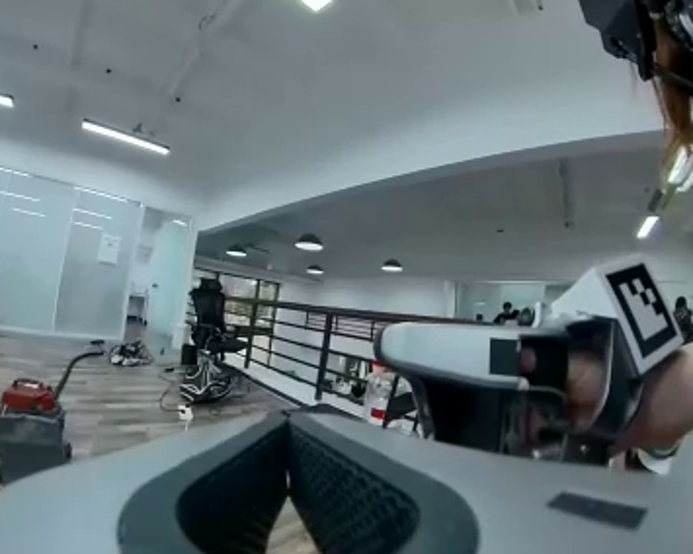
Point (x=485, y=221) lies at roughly 593 cm from the camera.
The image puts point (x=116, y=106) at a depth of 332 cm.
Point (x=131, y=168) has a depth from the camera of 409 cm.
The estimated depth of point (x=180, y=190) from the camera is 483 cm.
